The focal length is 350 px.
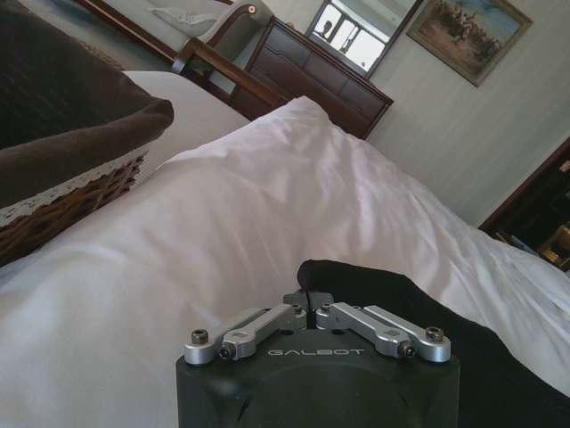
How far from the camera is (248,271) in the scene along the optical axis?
0.245 m

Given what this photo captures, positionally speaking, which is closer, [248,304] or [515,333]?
[248,304]

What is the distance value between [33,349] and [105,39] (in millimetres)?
3137

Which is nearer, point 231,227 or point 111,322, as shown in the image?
point 111,322

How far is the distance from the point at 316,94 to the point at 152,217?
8.959 ft

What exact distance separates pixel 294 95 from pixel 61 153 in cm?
273.5

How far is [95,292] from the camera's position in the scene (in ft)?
0.503

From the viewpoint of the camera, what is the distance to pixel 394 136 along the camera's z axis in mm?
3253

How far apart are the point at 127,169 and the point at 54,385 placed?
24.4 centimetres

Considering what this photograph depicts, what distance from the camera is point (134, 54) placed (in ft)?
8.931

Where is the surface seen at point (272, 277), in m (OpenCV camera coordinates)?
(-0.010, 0.045, 0.269)

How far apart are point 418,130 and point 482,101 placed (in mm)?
577

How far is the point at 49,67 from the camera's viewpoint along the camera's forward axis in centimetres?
33.5

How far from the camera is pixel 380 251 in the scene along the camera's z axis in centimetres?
51.5

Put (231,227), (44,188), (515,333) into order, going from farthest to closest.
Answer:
(515,333) > (231,227) > (44,188)

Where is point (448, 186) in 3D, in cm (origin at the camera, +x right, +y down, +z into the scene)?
(155.4, -31.1, 336.4)

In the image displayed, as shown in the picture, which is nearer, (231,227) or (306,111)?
(231,227)

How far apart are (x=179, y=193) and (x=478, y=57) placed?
3.433m

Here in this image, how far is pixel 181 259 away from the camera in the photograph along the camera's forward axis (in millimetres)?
201

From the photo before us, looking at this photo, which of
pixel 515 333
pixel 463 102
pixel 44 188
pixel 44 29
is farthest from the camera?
pixel 463 102

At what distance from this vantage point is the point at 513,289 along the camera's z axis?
837 mm

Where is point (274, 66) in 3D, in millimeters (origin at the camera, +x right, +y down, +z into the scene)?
(-91, -1177, 2702)

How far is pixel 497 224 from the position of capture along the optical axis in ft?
10.763
